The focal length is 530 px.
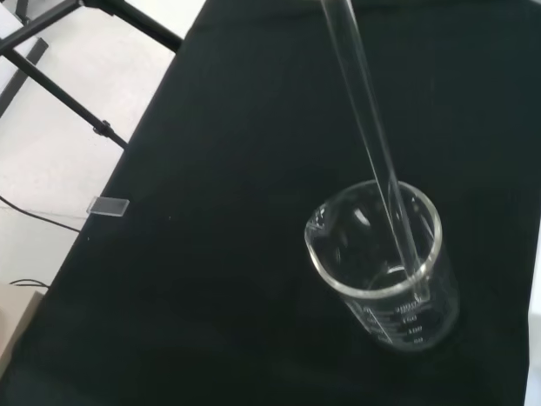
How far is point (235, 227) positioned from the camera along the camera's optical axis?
44.1 centimetres

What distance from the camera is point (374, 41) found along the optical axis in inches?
19.49

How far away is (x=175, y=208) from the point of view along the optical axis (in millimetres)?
481

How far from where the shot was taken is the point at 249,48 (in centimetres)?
56.4

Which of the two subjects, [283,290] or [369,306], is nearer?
[369,306]

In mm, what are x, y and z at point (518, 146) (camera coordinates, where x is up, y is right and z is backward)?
(40, 175, -379)

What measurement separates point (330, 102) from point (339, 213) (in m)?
0.198

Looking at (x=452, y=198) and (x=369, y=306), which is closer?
(x=369, y=306)

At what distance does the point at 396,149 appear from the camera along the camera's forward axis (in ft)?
1.375

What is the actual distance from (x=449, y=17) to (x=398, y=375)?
12.46 inches

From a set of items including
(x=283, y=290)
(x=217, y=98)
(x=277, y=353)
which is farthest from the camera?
(x=217, y=98)

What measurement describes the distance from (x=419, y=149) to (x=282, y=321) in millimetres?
168

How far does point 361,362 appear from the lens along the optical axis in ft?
1.117

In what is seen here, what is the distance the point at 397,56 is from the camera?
1.552 ft

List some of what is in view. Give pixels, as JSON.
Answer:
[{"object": "glass rod", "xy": [368, 138]}, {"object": "clear glass beaker", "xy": [383, 266]}]

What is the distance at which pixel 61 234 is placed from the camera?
1.663 m

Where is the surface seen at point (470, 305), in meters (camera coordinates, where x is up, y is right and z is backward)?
(-0.064, 0.125, -0.333)

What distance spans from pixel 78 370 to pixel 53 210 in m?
1.433
